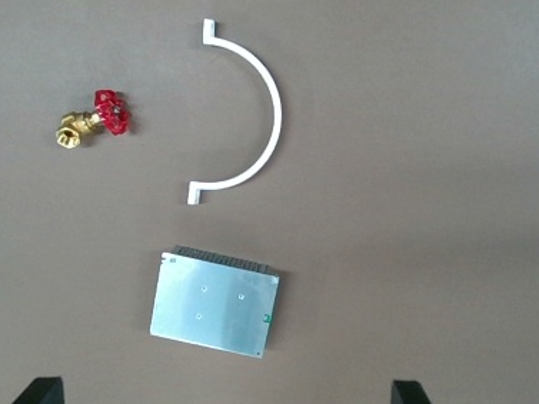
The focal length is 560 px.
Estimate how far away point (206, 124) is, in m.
0.61
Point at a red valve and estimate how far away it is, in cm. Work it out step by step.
Position in the image: (112, 110)
Endpoints: (103, 91), (123, 132)
Size in the image = √((123 − 103)² + (132 − 91)²) = 46 px
Actual size ≈ 4.7 cm
Distance from the camera = focal length × actual size ÷ size in the image = 560 × 4.7 ÷ 46 = 57.2 cm
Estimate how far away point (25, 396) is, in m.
0.14
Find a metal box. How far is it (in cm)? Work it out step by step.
Position in the image: (215, 299)
Endpoints: (157, 288), (272, 313)
Size in the image = √((272 − 157)² + (313 − 288)²) = 118 px
Actual size ≈ 12.9 cm
Distance from the camera = focal length × actual size ÷ size in the image = 560 × 12.9 ÷ 118 = 61.2 cm
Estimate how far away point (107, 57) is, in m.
0.61
